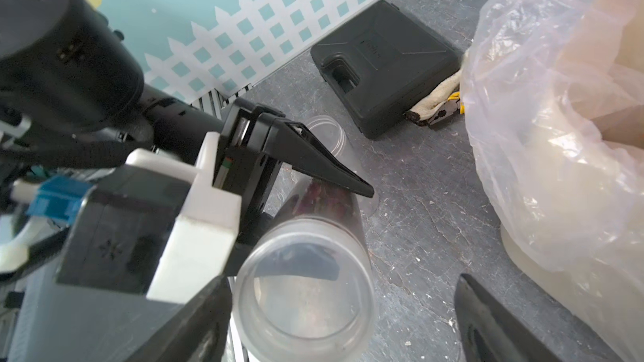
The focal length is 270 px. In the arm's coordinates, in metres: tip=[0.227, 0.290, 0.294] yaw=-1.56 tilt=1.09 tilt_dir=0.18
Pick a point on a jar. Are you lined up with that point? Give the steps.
Jar: pixel (319, 232)
Where the gripper would land if lowered straight down: (349, 299)
Offset right in the image ≈ -0.007 m
Offset up in the image ≈ 0.019 m
Image right, in the arm's axes = (cos(yaw), sin(yaw)) = (cos(-1.56), sin(-1.56)) = (0.011, -1.000)
Image up, in the arm's axes = (-sin(yaw), cos(yaw)) = (1.000, 0.011)
Move = offset right × image right + offset up × image up = -0.007 × (0.011, -1.000) + 0.019 × (1.000, 0.011) = (0.019, 0.007) m
Goal = tip + move = (0.227, 0.290) + (0.019, 0.007) = (0.246, 0.297) m
Length of the move = √(0.019² + 0.007²) = 0.02025 m
Lined up (within 0.02 m)? 0.02025 ≥ 0.02, so no
